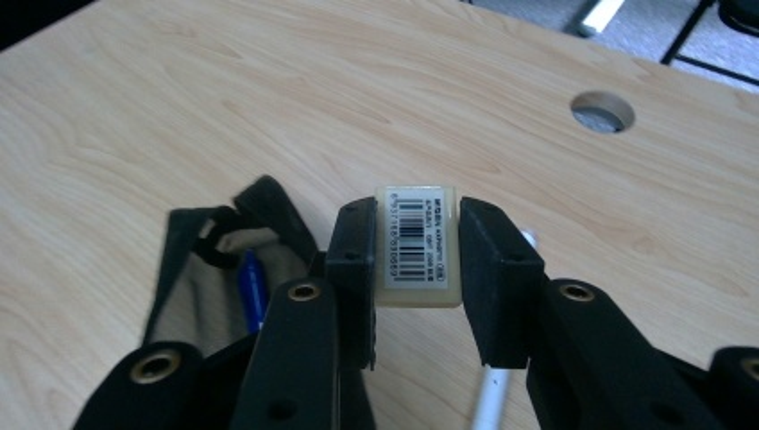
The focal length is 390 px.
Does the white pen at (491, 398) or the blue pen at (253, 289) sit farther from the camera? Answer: The blue pen
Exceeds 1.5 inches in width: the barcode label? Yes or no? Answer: No
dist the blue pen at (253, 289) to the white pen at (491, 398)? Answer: 5.9 inches
